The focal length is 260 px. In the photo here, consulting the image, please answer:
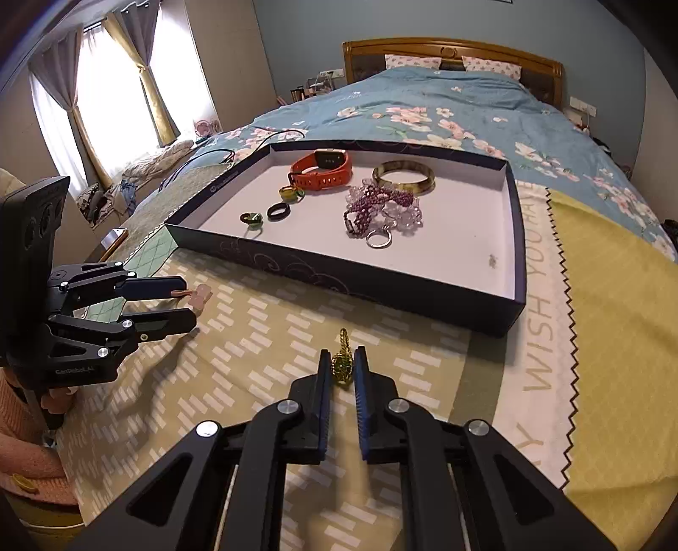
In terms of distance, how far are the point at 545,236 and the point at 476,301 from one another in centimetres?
13.4

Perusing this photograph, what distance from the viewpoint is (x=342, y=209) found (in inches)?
8.85

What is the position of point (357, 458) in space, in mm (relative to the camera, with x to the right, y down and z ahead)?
(8, 81, 95)

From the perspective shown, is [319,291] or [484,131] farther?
[484,131]

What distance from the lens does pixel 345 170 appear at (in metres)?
0.242

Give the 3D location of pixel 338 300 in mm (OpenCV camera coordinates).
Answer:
(-1, 15, 159)

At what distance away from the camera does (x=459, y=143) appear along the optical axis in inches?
18.73

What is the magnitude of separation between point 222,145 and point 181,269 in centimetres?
87.0

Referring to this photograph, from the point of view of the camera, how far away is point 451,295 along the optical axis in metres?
0.118

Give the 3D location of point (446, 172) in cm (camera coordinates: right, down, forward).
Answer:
(11.1, -10.9, 24.1)

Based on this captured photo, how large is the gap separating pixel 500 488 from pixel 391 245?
163 millimetres

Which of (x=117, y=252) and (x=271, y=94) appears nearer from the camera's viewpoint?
(x=117, y=252)

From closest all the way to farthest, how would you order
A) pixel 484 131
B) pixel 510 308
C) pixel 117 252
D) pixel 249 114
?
pixel 510 308 → pixel 117 252 → pixel 484 131 → pixel 249 114

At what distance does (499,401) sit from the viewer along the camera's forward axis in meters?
0.099

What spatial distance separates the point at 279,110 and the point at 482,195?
1.235 m

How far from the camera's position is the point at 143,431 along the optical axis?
109mm

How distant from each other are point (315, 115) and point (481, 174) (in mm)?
971

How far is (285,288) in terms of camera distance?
17.4cm

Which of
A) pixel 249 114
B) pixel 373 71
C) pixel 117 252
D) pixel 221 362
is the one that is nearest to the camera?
pixel 221 362

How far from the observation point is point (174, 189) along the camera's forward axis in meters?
0.384

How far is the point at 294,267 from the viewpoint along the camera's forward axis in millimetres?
163

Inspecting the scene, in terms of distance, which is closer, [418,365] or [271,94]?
[418,365]

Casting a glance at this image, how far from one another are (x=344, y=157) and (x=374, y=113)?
468mm
